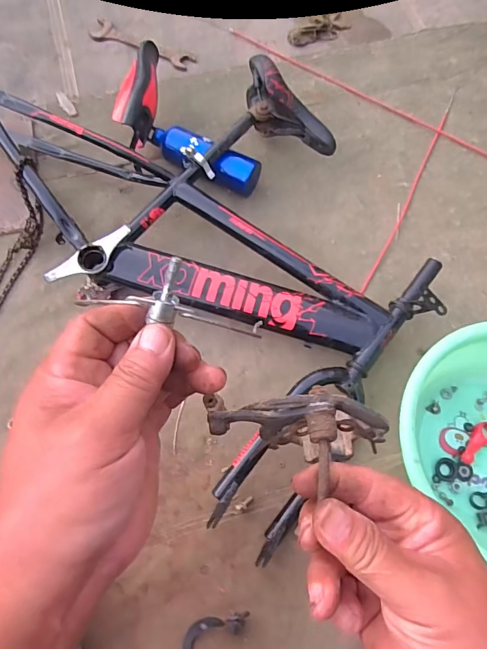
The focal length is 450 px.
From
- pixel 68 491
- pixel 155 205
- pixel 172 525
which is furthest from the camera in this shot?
pixel 155 205

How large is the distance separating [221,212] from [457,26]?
812 millimetres

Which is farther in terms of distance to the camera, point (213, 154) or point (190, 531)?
point (213, 154)

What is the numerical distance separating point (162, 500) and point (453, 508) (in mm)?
441

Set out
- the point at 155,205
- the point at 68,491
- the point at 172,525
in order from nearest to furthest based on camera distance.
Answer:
the point at 68,491 < the point at 172,525 < the point at 155,205

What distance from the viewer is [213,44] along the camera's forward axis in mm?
998

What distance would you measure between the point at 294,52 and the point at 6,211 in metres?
0.711

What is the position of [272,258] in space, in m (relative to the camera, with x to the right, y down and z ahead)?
(0.050, -0.113, 0.765)

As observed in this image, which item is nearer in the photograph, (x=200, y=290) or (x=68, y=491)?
(x=68, y=491)

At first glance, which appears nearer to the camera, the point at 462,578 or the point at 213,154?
the point at 462,578

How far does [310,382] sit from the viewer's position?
69.6 cm

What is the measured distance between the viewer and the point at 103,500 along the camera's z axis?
186 millimetres

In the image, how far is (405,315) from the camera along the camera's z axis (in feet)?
2.412

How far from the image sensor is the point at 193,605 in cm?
64.8

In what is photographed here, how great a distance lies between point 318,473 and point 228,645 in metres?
0.541

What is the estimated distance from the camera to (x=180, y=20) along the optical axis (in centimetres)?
100.7

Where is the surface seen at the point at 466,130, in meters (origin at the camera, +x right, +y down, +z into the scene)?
(0.479, -0.417, 0.954)

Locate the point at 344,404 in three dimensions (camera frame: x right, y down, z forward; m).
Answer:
(0.057, 0.045, 0.251)

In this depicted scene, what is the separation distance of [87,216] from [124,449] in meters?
0.732

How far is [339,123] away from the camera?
0.951 metres

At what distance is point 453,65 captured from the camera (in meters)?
1.019

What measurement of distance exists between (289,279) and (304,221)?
14.1 centimetres

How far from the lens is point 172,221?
0.838 meters
